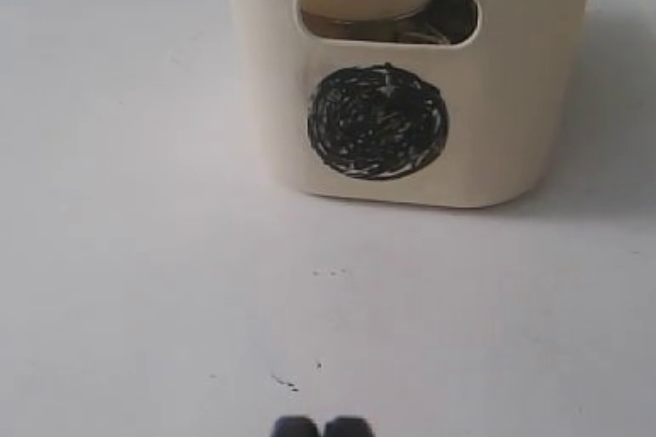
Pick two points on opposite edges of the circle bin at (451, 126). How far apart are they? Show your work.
Physical size ≈ 15.1 cm
Edges: (240, 45), (575, 45)
Size in the image = 575 - 240 = 335 px
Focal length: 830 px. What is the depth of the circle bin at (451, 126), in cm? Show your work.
Depth = focal length · physical size / size in the image = 830 · 15.1 / 335 = 37.4 cm
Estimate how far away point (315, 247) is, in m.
0.40
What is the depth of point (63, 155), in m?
0.48
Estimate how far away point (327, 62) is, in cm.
37.6
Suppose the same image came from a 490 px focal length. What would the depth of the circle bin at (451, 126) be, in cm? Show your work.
Depth = focal length · physical size / size in the image = 490 · 15.1 / 335 = 22.1 cm
